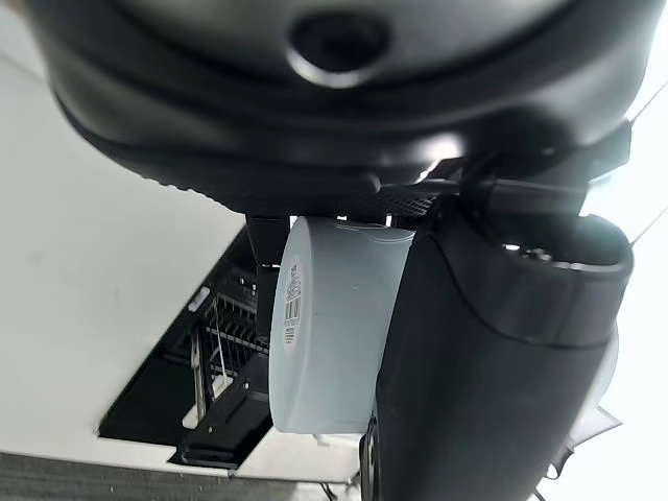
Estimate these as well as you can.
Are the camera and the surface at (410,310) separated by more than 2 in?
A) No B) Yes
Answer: B
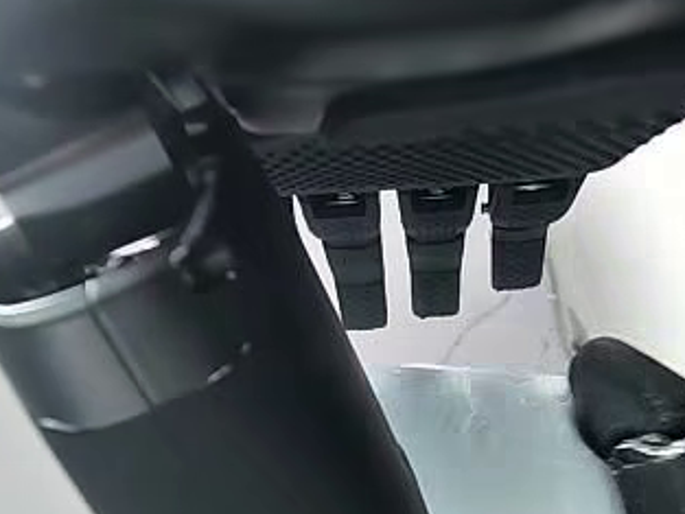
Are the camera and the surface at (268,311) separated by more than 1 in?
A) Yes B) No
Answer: A
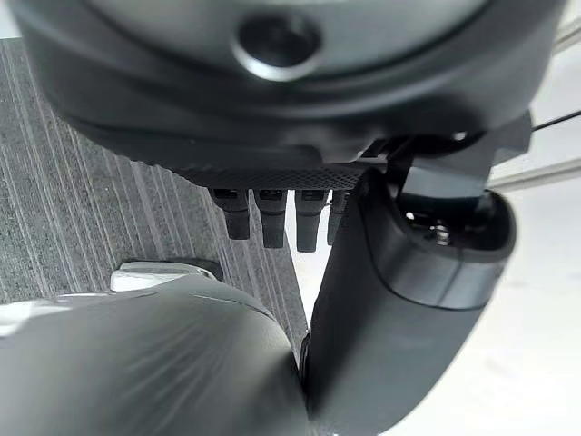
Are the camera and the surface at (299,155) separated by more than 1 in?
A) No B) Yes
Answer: B
